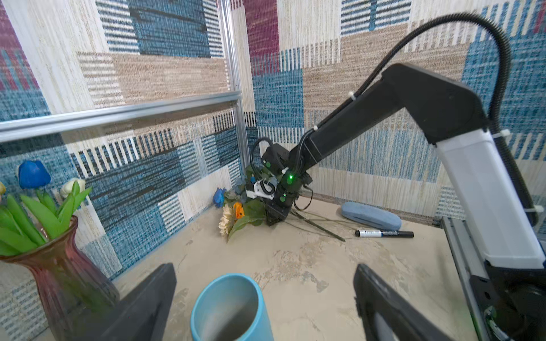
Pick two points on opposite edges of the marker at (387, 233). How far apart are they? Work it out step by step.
Actual size ≈ 15.0 cm
Edge pixels: (355, 233), (413, 234)
Apparent size = √((413 - 355)² + (234 - 233)²) = 58 px
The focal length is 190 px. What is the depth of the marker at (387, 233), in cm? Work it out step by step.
Distance = focal length × actual size / apparent size = 190 × 15.0 / 58 = 49.1 cm
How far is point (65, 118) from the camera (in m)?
0.378
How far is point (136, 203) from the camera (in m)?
0.559
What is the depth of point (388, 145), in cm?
58.6
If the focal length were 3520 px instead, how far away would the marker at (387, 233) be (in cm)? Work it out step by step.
Distance = focal length × actual size / apparent size = 3520 × 15.0 / 58 = 910.3 cm
